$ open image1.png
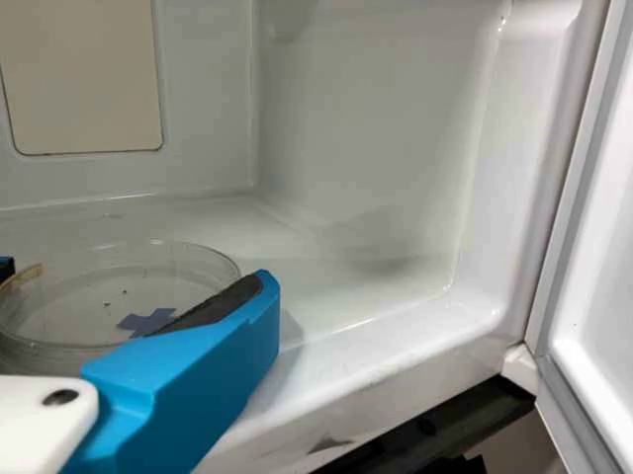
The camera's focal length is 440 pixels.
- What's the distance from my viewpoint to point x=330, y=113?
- The camera is separated from point x=330, y=113 by 28.6 cm.
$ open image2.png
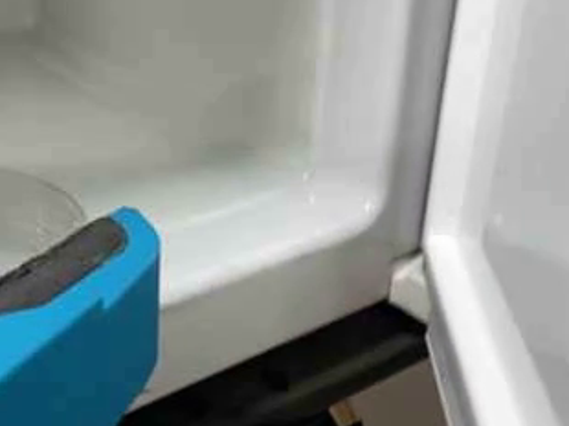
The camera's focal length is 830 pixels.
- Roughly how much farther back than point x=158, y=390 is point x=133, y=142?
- From the viewpoint, point x=133, y=142 is farther than point x=158, y=390 by approximately 8.4 cm.
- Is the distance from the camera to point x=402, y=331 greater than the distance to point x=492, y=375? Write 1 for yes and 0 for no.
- 1
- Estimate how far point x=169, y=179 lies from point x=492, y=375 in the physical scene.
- Measured in 3D, the distance from point x=492, y=375 to point x=169, y=179 is 12.9 cm.
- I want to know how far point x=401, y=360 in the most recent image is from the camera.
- In camera coordinates, point x=401, y=360 in the most recent image has a depth of 25.8 cm.
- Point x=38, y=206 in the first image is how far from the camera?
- In camera coordinates, point x=38, y=206 in the first image has a depth of 30.5 cm.
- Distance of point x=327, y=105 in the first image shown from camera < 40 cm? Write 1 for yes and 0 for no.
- 1
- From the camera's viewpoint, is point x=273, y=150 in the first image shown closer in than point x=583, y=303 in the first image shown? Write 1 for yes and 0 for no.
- 0
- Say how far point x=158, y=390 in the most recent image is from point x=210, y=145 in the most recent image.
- Point x=158, y=390 in the most recent image and point x=210, y=145 in the most recent image sit about 10.8 cm from each other.
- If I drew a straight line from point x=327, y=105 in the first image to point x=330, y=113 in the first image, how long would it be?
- A straight line from point x=327, y=105 in the first image to point x=330, y=113 in the first image would be 0.6 cm long.
